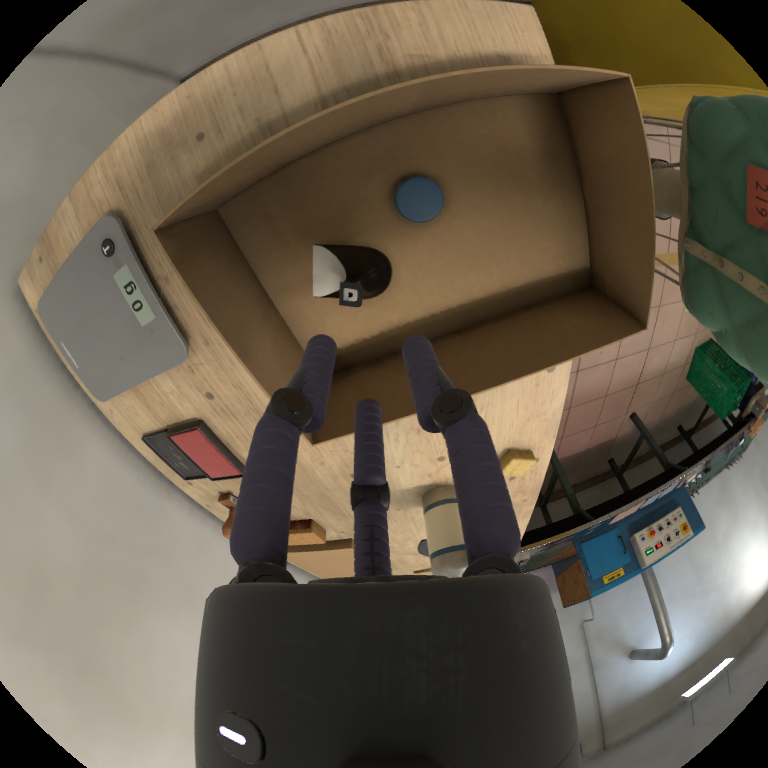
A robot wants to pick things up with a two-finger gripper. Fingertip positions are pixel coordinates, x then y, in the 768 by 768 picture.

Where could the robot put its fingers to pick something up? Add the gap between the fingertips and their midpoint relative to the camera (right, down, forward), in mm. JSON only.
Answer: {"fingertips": [[406, 233], [428, 164]], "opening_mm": 55, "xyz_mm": [24, -132, 180]}

